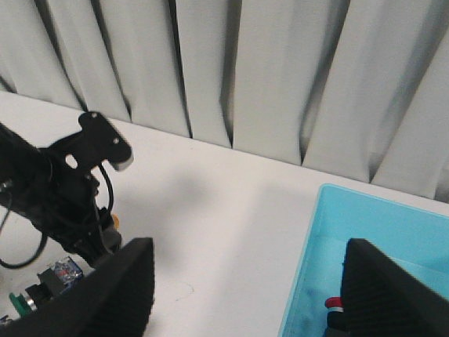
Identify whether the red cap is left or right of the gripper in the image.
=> Right.
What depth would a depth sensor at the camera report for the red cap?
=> Approximately 18.0 inches.
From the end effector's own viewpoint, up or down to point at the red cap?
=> Down.
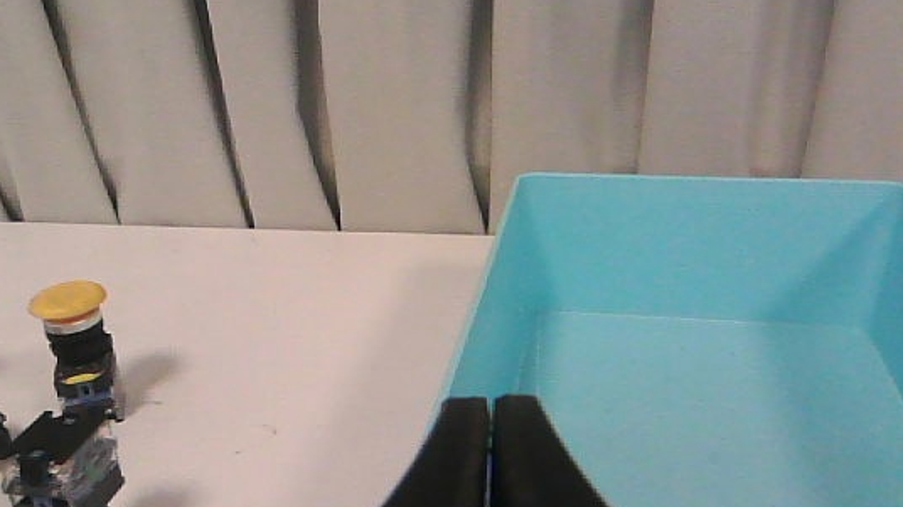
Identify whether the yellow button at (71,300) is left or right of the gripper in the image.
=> Left.
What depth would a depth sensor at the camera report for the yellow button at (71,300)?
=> Approximately 17.4 inches.
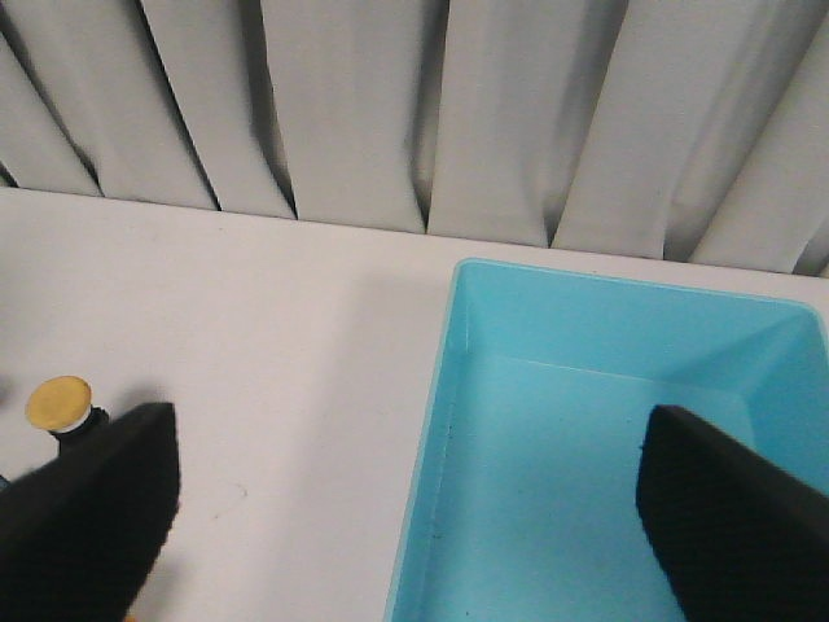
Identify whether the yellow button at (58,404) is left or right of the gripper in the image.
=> Left.
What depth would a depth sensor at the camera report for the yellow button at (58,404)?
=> Approximately 15.4 inches.
